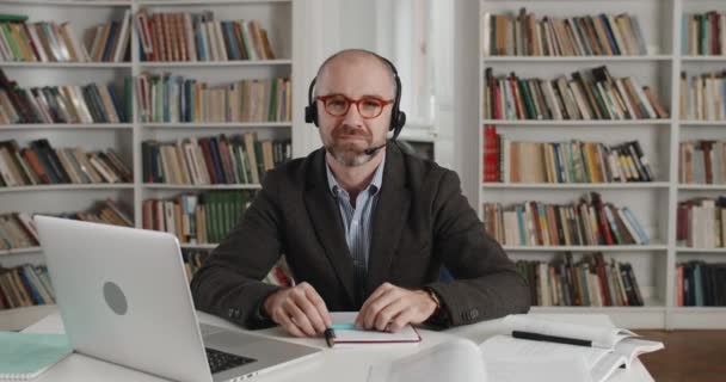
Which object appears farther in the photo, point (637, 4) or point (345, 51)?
point (637, 4)

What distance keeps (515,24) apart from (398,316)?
11.1 feet

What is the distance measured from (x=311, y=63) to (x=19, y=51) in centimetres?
156

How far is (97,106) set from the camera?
4.95m

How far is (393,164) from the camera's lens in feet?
7.40

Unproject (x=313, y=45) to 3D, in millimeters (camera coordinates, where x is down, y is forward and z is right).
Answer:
(-808, 5004, -276)

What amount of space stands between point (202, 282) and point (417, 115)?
14.4 feet

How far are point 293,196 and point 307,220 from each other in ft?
0.24

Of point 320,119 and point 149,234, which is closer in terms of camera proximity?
point 149,234

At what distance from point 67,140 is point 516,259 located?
2.62m

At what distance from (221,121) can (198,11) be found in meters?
0.65

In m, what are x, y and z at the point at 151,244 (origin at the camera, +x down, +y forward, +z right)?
(0.08, 1.31, -0.31)

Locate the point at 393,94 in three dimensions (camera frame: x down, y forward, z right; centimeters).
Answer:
(-24, 221, 7)

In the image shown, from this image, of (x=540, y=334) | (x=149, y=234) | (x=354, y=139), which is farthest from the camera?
(x=354, y=139)

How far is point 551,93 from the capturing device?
15.6 feet

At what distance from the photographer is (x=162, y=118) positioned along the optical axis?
16.2 feet

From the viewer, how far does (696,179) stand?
4809 millimetres

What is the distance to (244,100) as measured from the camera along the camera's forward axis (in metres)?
4.92

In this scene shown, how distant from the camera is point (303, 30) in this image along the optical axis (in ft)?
16.1

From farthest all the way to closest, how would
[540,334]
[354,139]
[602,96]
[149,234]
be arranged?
[602,96] > [354,139] > [540,334] > [149,234]

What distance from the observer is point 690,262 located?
4.93 m

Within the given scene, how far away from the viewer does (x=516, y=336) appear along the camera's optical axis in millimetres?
1656
